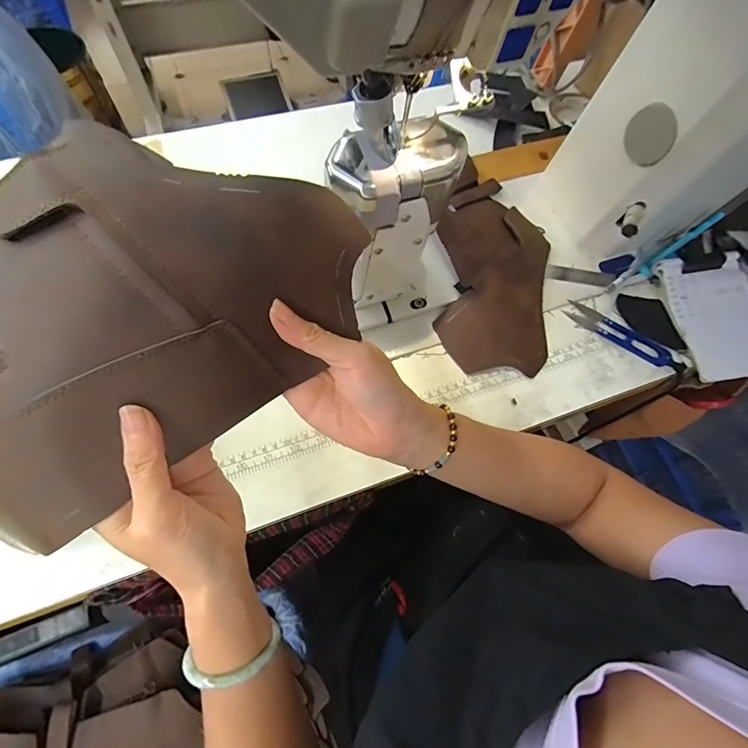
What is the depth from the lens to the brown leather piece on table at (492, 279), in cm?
43.6
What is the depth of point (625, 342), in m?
0.423
